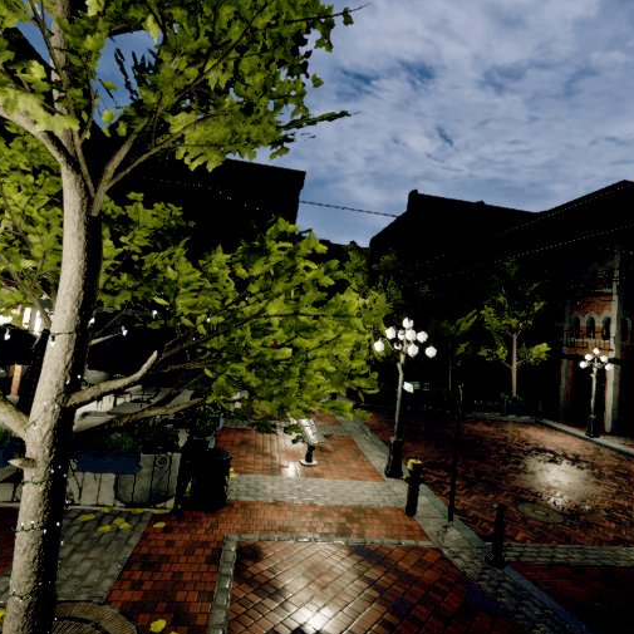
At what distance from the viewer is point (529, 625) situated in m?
5.01

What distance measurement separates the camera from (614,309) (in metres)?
18.9

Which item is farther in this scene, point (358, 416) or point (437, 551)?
point (437, 551)

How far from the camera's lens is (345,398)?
20.0 metres

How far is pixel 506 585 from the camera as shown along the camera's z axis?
567 cm

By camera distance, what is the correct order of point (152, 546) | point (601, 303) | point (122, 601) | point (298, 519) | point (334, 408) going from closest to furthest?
point (334, 408), point (122, 601), point (152, 546), point (298, 519), point (601, 303)

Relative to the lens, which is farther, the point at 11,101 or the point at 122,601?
the point at 122,601

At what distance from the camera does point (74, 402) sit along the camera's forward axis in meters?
3.18

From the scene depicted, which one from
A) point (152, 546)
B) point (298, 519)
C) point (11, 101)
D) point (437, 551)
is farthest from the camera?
point (298, 519)

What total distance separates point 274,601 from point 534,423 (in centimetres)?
1830

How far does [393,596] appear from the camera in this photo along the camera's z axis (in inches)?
203

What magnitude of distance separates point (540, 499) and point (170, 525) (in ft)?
26.7

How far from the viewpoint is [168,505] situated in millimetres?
6939

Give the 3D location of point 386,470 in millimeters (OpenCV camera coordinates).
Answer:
(1620, 3570, 9553)

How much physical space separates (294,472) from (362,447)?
3.08 meters

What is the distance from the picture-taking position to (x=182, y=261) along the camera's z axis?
89.0 inches

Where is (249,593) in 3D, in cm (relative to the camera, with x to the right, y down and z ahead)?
(-81, 330, 498)

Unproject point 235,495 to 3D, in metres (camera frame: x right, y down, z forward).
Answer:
(-1.51, 3.28, 7.60)

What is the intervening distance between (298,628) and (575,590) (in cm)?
422

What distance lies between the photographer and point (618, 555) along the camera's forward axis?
23.3ft

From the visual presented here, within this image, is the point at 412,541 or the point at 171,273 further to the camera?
the point at 412,541

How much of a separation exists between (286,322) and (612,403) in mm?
21487

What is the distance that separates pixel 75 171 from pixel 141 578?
4.75 meters
